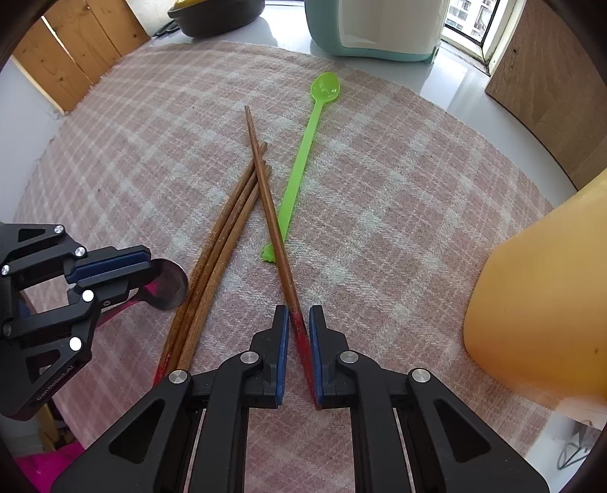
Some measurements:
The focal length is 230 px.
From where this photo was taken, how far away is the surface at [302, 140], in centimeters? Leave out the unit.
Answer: 15.0
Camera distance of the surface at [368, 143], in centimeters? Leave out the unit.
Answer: 15.2
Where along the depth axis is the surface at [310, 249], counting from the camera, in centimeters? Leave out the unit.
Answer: 13.8
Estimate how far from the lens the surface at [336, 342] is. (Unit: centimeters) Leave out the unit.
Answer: 9.0
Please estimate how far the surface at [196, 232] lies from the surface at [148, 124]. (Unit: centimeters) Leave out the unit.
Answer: 15.5
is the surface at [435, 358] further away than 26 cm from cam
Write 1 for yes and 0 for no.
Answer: 0
